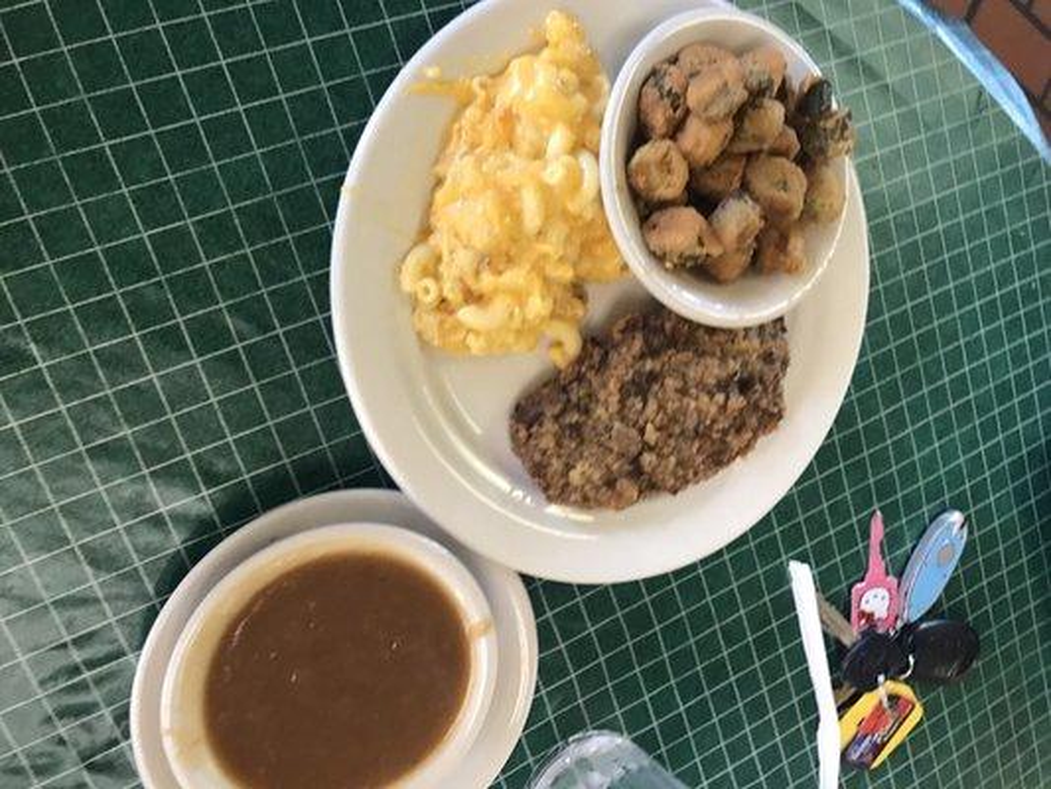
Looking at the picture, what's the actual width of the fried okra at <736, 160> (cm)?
10.2 centimeters
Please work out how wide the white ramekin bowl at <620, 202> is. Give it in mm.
139 millimeters
